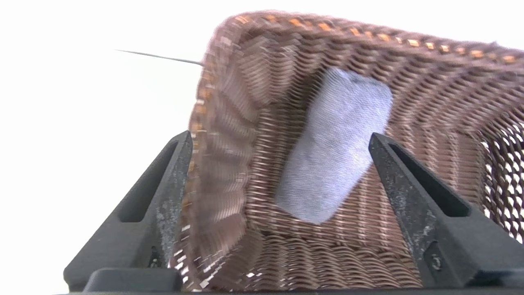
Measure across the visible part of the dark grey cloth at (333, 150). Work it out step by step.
Real size ≈ 12.1 cm
Edges: (303, 220), (366, 77)
Size in the image = sqrt((366 - 303)^2 + (220 - 77)^2) = 156 px
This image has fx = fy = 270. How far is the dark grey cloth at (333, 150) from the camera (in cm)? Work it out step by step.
Depth = focal length * real size / size in the image = 270 * 12.1 / 156 = 20.9 cm
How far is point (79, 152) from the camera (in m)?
0.279
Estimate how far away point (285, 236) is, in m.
0.249
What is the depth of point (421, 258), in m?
0.084
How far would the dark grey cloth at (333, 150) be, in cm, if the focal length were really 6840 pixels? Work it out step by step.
Depth = focal length * real size / size in the image = 6840 * 12.1 / 156 = 530.5 cm
